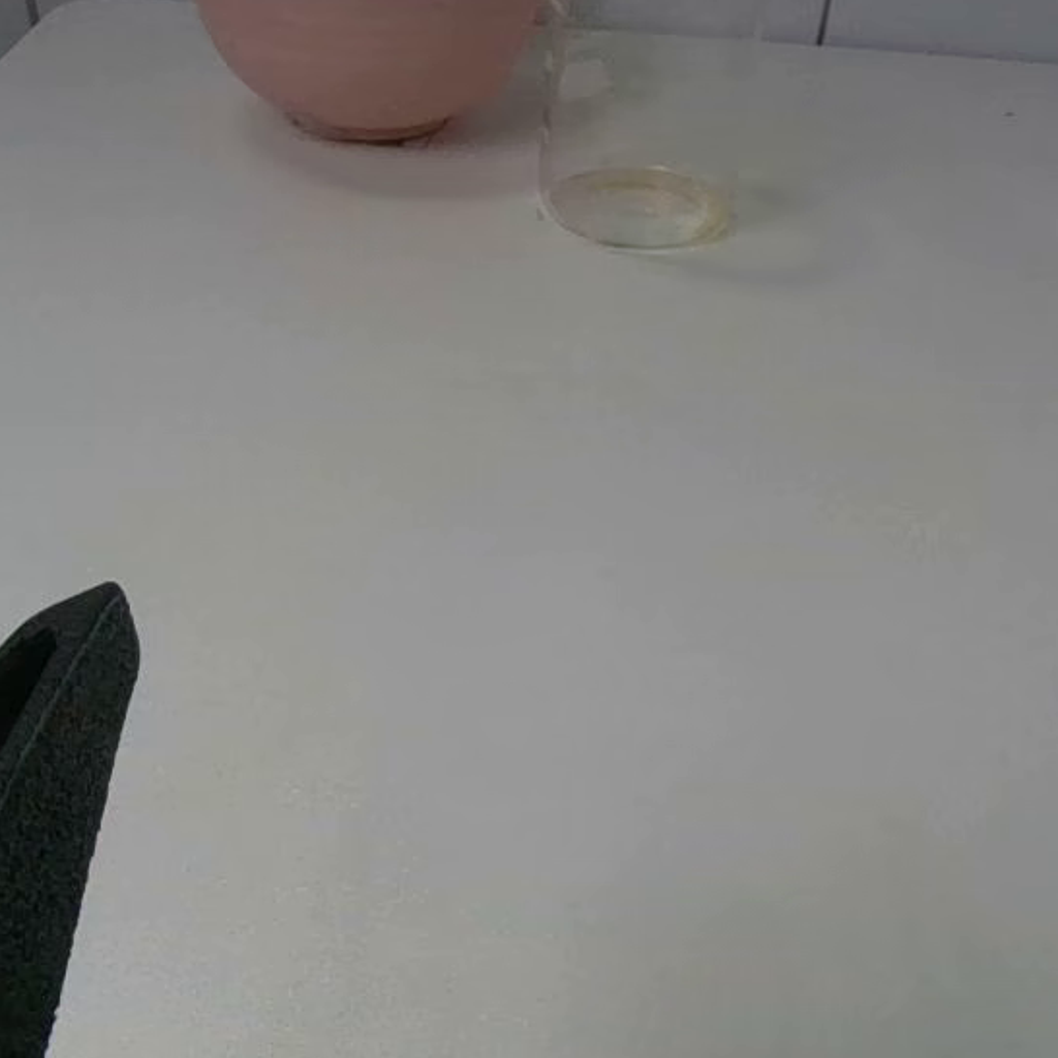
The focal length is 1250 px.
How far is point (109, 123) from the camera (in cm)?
50.8
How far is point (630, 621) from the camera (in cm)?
31.1
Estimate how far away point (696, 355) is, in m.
0.40
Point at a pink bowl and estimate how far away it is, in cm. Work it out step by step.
Pixel: (374, 53)
Edges: (223, 57), (518, 57)
Span in the image = 518 - 223 = 295 px
Physical span ~ 11.3 cm
Depth = focal length * physical span / span in the image = 1250 * 11.3 / 295 = 47.9 cm
